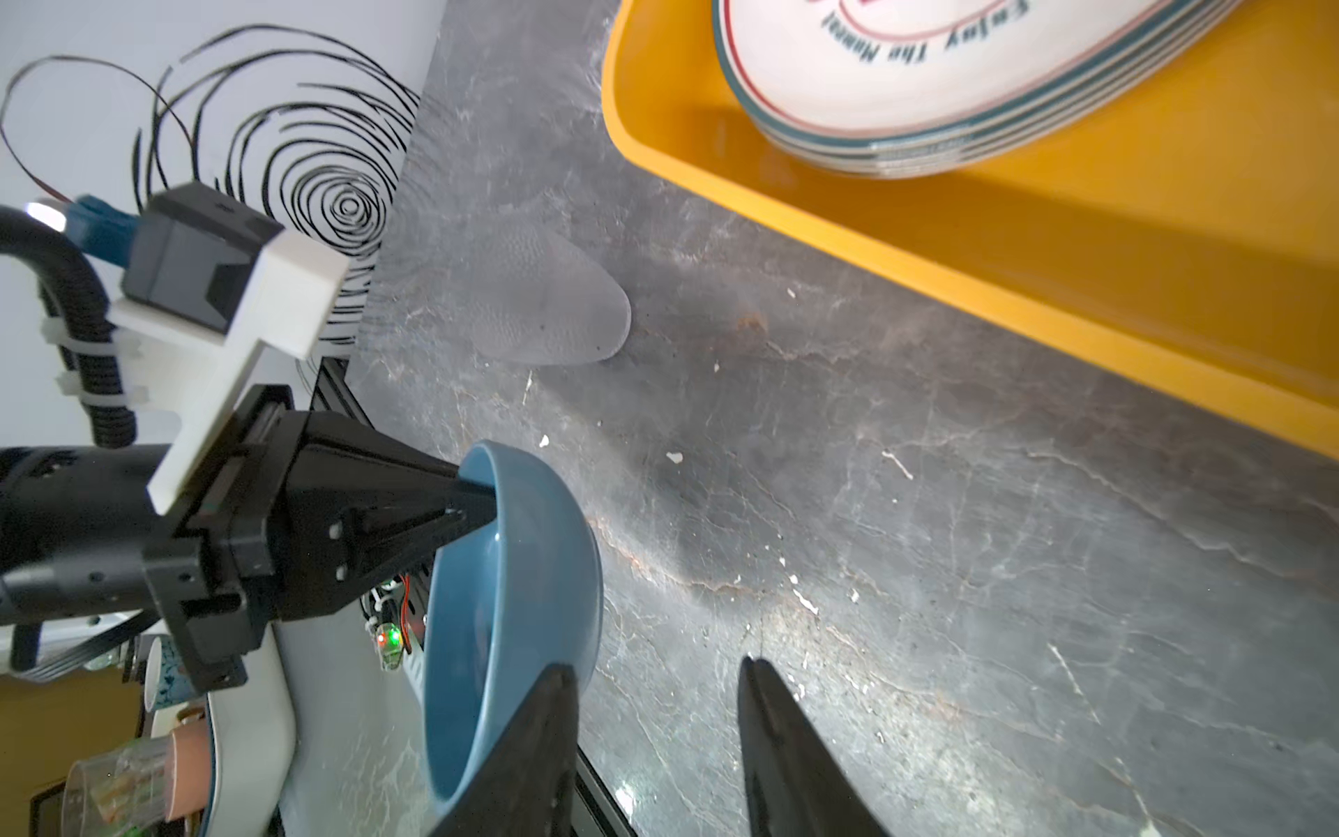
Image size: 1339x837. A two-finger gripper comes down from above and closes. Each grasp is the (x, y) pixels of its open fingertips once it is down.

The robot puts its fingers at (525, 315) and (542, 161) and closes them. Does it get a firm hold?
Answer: No

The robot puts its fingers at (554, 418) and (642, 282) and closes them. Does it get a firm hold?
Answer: No

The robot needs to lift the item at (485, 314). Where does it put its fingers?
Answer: [[529, 384], [571, 223]]

